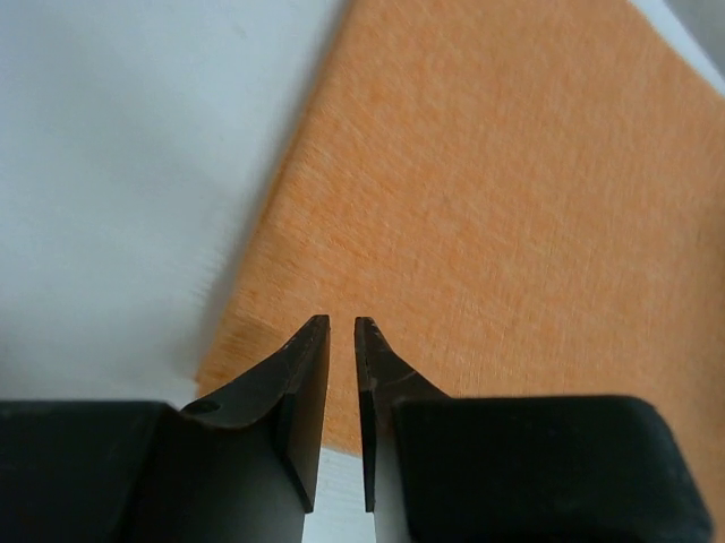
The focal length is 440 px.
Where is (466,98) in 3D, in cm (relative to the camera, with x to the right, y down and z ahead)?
(6.0, -10.6, 26.2)

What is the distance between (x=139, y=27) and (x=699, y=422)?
458 millimetres

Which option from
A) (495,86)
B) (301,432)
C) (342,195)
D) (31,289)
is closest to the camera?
(301,432)

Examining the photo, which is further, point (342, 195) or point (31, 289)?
point (342, 195)

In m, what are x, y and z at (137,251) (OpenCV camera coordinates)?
(-0.094, -0.011, 0.181)

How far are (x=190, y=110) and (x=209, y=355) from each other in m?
0.109

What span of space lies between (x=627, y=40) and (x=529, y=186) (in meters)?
0.168

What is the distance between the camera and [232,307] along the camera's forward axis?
17.6 centimetres

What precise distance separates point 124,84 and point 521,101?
0.229 m

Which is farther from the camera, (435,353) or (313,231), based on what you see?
(435,353)

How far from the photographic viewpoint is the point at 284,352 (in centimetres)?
10.7

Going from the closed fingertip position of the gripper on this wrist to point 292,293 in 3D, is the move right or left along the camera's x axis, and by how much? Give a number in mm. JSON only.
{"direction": "left", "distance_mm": 26}

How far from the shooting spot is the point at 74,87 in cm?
17.5

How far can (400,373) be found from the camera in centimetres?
9.4

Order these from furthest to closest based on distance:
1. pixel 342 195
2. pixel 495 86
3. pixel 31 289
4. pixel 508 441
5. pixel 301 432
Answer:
pixel 495 86, pixel 342 195, pixel 31 289, pixel 301 432, pixel 508 441

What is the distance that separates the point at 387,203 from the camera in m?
0.227

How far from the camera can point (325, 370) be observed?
135 millimetres

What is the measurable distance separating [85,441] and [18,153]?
0.182 metres

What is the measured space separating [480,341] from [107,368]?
0.186 m

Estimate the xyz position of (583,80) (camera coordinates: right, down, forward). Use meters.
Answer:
(0.158, -0.143, 0.317)

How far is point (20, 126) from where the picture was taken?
6.52 inches

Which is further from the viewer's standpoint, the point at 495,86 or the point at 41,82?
the point at 495,86

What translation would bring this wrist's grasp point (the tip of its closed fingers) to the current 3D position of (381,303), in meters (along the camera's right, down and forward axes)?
(0.014, -0.003, 0.070)

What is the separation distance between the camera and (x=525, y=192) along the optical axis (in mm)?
281

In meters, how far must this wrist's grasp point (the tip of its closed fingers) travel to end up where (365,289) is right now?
0.067

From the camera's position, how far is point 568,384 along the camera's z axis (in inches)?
11.19

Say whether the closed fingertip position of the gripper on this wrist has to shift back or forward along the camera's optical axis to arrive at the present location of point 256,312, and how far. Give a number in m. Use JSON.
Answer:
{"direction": "forward", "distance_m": 0.032}
